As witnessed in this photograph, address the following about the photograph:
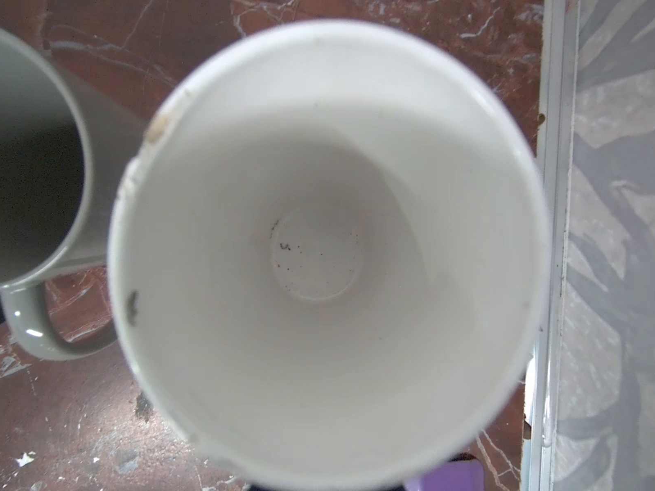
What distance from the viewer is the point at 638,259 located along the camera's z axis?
0.224 metres

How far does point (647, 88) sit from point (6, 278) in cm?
39.3

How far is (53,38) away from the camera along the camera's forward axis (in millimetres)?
183

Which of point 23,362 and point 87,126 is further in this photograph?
point 23,362

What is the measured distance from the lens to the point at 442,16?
204mm

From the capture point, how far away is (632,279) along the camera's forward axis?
0.228 m

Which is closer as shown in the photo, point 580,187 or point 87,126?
point 87,126

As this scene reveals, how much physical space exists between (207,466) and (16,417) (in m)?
0.148

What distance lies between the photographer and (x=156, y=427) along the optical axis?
0.700 feet

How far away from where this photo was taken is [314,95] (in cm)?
5.8

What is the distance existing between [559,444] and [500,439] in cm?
10.9

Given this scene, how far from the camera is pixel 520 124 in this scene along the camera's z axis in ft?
0.711

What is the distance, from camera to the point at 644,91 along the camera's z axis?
21.7cm

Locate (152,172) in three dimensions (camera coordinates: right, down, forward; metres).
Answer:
(-0.031, -0.012, 0.048)

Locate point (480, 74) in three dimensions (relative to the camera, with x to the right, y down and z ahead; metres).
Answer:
(0.114, -0.120, 0.211)

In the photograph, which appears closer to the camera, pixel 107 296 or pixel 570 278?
pixel 107 296

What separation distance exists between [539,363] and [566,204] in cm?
14.9

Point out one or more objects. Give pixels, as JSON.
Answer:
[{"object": "blue floral mug", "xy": [322, 255]}]
